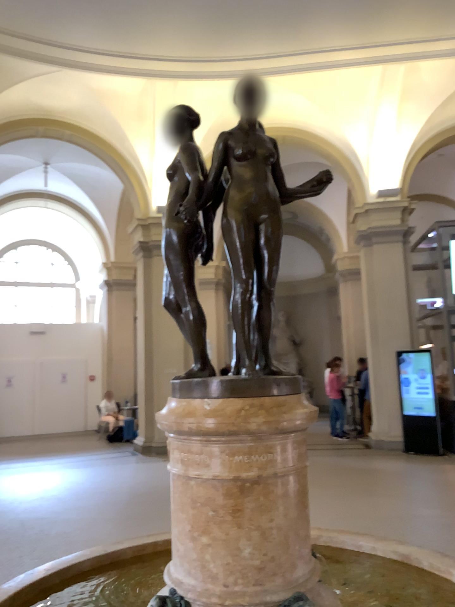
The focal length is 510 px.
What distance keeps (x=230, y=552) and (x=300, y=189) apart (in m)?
1.22

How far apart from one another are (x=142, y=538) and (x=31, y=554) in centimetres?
49

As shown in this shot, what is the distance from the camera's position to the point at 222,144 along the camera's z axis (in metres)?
1.68

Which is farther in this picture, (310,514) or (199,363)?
(310,514)

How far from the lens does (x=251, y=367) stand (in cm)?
164

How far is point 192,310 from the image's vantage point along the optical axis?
1691 millimetres

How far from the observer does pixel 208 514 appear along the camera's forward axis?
1473 mm

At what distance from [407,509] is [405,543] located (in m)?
0.40

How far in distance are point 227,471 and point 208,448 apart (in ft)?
0.28

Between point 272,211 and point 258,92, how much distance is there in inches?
15.9

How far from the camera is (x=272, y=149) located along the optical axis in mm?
1702

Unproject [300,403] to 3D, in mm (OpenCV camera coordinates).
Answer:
(223, 312, 1571)

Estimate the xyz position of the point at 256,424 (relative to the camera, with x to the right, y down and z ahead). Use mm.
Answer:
(79, 350, 1457)

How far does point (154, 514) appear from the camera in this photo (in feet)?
8.99

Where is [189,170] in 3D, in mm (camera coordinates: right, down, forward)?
(-131, -442, 1723)

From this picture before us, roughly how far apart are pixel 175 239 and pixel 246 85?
0.56 meters

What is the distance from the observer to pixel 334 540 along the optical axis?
2.35m

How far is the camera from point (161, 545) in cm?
242

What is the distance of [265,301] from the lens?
1645 mm
